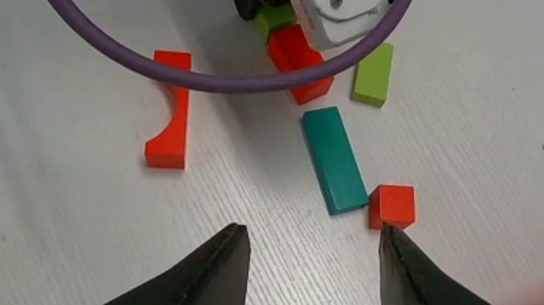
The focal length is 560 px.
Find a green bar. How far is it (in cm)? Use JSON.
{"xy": [323, 124], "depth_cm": 39.6}
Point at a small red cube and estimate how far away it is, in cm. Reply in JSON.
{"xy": [391, 203], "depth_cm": 37.3}
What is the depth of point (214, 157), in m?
0.383
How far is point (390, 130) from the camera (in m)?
0.422
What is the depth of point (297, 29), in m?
0.404
